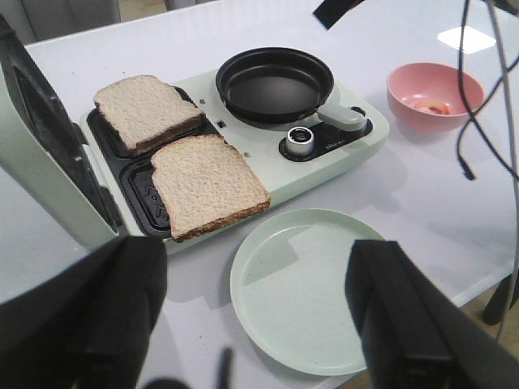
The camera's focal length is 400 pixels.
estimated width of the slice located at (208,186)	3.9 inches
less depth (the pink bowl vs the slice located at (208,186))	the slice
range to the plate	17.4 inches
